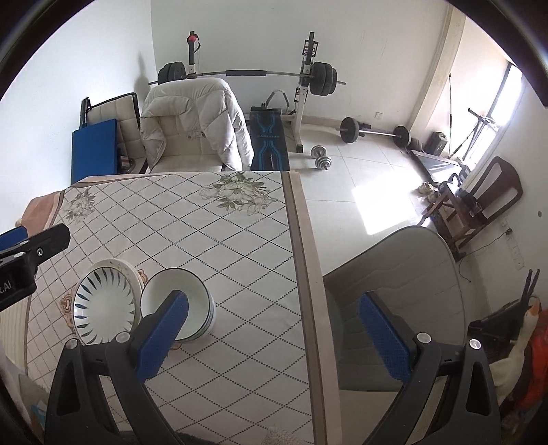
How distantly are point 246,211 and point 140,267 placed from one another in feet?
0.909

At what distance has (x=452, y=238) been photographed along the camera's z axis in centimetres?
138.0

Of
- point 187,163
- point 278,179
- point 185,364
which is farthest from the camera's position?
point 187,163

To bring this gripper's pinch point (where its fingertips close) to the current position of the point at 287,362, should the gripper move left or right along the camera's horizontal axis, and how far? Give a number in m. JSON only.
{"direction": "right", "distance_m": 0.026}

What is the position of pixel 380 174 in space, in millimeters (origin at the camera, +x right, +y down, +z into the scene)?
(1030, -555, 1767)

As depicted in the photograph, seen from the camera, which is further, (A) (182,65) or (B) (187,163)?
(A) (182,65)

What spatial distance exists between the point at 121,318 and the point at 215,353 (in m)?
0.196

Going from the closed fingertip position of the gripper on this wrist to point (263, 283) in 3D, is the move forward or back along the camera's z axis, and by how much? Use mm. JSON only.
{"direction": "forward", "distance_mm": 272}

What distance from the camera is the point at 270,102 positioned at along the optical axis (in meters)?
1.818

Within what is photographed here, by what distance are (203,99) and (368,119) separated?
81.18 inches

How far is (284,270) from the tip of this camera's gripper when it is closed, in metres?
0.293

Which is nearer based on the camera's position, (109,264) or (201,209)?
(109,264)

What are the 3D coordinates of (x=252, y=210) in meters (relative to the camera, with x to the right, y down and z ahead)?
(-0.046, -0.053, 0.496)

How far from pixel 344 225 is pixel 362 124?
1.496 m

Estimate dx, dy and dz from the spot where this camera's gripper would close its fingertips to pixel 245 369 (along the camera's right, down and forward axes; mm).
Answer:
(-47, 201, 180)

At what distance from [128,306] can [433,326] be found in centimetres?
59.5

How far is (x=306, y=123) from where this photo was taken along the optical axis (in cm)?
213.3

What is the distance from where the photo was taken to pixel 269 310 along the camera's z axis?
373 mm

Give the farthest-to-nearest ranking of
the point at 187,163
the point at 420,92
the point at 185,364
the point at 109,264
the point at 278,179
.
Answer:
the point at 420,92 > the point at 187,163 > the point at 278,179 > the point at 109,264 > the point at 185,364

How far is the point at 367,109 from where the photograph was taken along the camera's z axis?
195.4 centimetres

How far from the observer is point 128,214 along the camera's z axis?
46.1 centimetres

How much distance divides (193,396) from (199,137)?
3.523 ft

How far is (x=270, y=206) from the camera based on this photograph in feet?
1.655

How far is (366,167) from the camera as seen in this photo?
179.5 cm

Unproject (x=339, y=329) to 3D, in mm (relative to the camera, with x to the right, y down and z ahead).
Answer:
(220, 315, 611)

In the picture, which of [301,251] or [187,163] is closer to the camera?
[301,251]

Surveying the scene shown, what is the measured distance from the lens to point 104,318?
0.301 m
